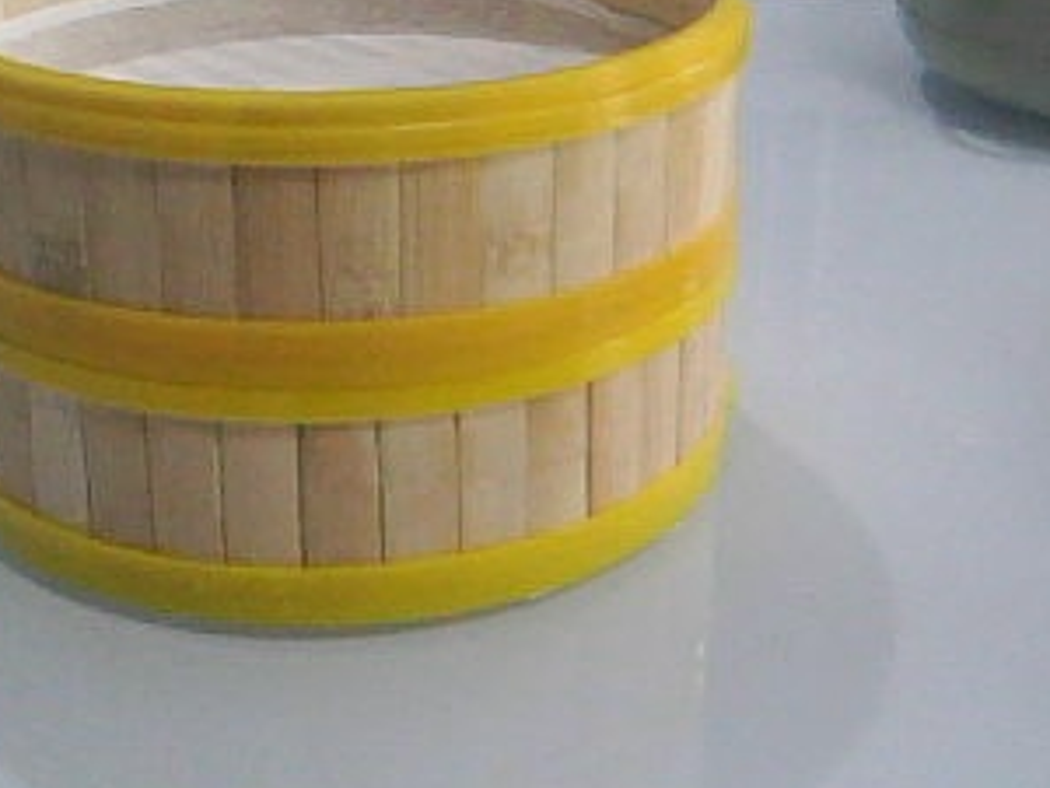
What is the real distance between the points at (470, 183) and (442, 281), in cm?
2.3
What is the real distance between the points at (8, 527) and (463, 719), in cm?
12.4
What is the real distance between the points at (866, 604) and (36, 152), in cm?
22.1
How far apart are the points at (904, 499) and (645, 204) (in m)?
0.123
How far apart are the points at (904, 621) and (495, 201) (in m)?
0.143
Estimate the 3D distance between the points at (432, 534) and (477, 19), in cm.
21.5
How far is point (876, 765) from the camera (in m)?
0.363
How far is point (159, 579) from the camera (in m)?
0.400
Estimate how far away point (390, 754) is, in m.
0.368
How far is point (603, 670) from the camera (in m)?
0.393
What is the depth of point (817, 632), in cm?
40.6
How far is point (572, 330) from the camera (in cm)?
39.1
